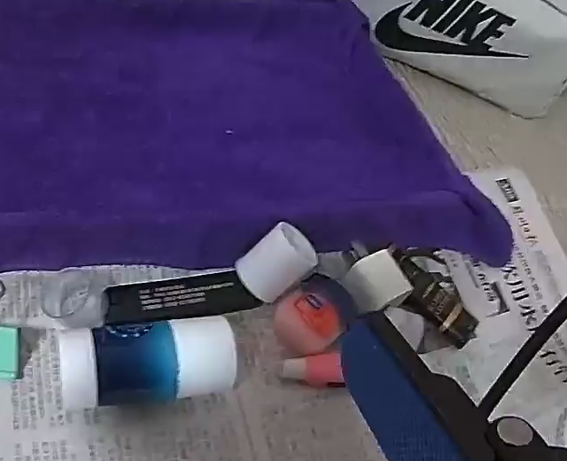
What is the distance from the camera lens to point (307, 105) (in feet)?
1.29

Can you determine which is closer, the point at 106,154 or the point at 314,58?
the point at 106,154

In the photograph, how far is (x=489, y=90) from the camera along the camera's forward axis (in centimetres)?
47.6

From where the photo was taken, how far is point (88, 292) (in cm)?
26.1

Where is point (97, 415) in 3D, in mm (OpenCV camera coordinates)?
(-79, 86, 226)

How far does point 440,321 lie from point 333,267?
73 mm

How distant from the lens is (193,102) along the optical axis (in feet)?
1.18

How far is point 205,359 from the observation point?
22.6 centimetres

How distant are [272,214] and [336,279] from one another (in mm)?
50

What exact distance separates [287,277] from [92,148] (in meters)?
0.14

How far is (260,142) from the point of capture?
0.35 metres

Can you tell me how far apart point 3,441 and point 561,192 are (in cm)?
45.4

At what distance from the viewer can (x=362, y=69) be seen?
0.41 m

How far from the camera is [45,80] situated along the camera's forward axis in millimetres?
331

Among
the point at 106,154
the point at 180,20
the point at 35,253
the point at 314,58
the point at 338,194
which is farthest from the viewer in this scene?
the point at 314,58

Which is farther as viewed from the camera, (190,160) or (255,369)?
(190,160)

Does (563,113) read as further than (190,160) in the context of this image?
Yes

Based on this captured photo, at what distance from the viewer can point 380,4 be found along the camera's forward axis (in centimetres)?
42.7

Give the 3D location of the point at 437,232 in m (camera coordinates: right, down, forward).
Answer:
(0.100, 0.004, 0.341)

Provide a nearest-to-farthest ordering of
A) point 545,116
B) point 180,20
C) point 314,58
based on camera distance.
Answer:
point 180,20 < point 314,58 < point 545,116

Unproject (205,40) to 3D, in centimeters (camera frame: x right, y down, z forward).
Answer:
(-5.6, -14.5, 39.7)

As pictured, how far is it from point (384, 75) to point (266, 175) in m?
0.13

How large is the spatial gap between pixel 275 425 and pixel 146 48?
0.28 meters
